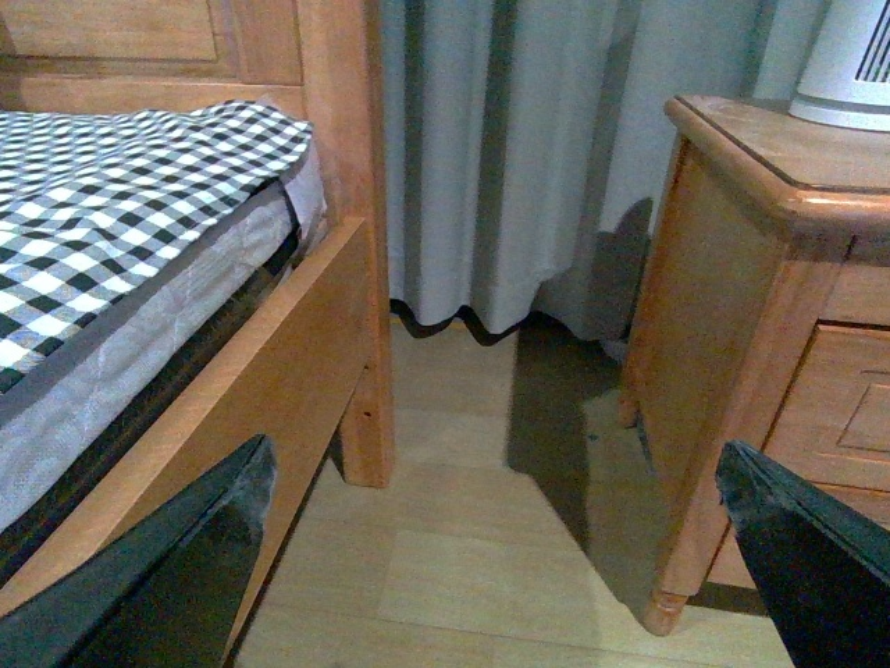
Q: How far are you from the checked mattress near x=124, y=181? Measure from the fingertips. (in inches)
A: 12.4 inches.
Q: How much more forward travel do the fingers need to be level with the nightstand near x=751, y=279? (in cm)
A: 30.5 centimetres.
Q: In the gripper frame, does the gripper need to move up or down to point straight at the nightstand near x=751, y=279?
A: The gripper should go down.
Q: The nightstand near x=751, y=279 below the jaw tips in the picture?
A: No.
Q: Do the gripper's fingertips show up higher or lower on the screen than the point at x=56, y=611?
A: The gripper's fingertips are higher in the picture.
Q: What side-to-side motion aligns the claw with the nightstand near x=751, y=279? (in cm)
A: 22.3 centimetres to the right, roughly.
